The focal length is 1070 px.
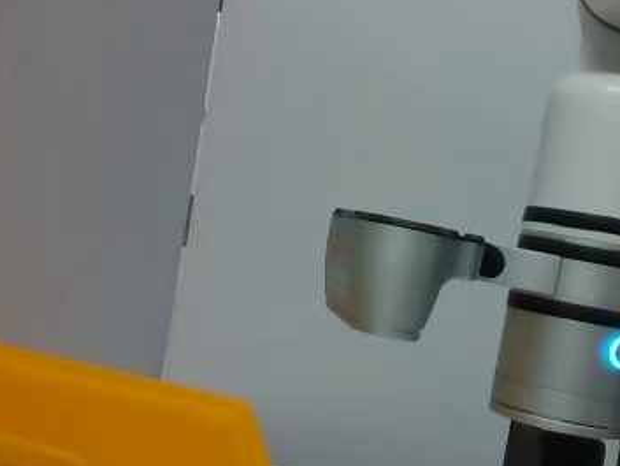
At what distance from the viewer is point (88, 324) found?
0.789 metres

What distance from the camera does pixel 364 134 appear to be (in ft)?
2.937

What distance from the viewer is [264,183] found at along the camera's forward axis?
0.906 meters

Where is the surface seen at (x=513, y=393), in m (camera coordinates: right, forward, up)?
(0.086, 0.447, -0.068)

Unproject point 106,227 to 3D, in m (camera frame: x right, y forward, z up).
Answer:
(-0.148, 0.790, 0.004)

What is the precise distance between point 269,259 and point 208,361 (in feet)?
0.334

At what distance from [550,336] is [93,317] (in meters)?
0.441

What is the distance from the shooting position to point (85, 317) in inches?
30.80

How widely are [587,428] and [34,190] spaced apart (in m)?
0.405

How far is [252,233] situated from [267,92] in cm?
11.9

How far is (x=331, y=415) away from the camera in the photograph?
35.83 inches

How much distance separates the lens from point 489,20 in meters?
0.881

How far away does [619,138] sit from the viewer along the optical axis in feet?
1.442

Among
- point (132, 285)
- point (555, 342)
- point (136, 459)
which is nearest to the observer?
point (555, 342)

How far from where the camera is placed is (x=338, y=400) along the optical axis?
0.909 meters

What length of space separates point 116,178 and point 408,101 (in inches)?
9.96

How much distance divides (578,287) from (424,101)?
1.549 feet

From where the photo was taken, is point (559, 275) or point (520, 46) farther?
point (520, 46)

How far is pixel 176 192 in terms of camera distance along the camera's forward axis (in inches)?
34.96

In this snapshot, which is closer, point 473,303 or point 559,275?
point 559,275

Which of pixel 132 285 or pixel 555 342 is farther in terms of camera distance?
pixel 132 285

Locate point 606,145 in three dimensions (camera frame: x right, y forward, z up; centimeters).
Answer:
(12.3, 44.0, 3.7)

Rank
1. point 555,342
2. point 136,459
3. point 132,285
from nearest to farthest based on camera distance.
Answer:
point 555,342 → point 136,459 → point 132,285
